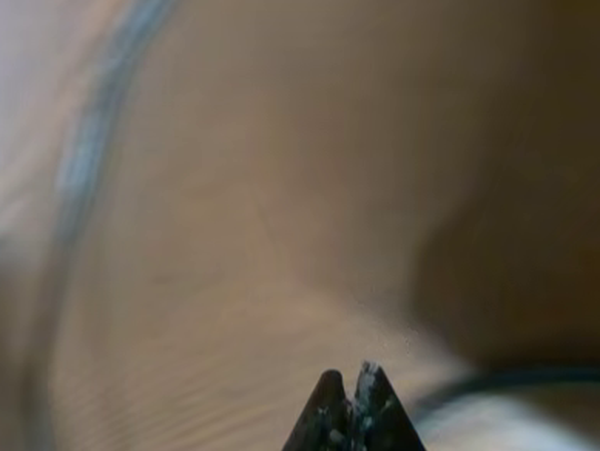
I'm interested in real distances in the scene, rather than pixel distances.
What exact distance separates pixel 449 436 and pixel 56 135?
0.639ft

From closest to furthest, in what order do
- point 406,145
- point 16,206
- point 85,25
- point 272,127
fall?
point 406,145
point 272,127
point 85,25
point 16,206

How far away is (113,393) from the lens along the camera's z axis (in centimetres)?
21.4

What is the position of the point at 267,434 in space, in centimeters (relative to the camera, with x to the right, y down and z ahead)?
(-1.0, 6.4, 15.4)

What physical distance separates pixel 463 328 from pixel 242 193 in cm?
7.4

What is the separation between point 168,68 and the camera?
16.5 cm

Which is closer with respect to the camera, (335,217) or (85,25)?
(335,217)

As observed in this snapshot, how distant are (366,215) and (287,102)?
3.8 centimetres

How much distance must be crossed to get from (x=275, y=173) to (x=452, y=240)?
0.054 metres

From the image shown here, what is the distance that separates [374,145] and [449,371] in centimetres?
5.5

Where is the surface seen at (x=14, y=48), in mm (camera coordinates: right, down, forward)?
(-128, -80, 237)

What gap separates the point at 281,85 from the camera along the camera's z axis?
135 millimetres

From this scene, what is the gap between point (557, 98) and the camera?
0.090 meters

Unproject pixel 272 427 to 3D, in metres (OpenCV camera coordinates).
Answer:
(-0.008, 0.061, 0.152)

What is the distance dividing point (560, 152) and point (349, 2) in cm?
6.0

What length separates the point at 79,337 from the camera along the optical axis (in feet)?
0.747

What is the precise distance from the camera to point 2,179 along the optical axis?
0.861ft

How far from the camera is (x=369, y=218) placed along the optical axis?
0.121 meters

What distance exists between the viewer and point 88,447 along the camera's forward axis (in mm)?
236

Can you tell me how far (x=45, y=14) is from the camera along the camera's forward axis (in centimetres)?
21.4

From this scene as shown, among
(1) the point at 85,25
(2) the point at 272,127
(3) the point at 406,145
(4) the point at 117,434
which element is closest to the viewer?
(3) the point at 406,145

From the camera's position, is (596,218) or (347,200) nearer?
(596,218)

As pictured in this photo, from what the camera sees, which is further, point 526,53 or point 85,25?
point 85,25
